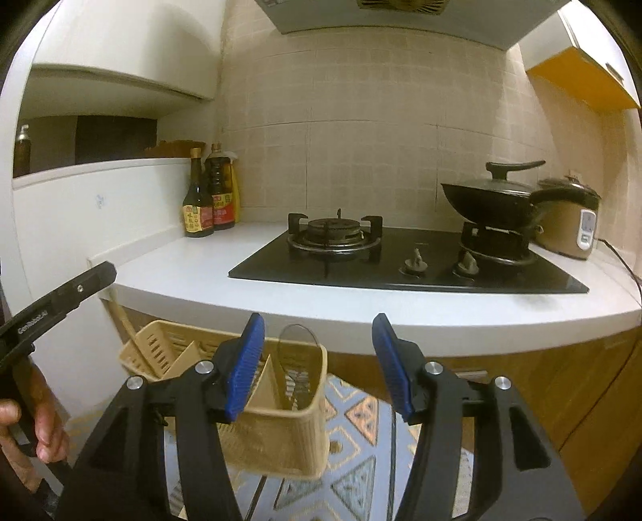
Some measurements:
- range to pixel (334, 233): 0.54 m
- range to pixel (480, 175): 0.69 m
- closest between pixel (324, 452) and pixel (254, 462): pixel (254, 462)
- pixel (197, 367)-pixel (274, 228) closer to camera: pixel (197, 367)
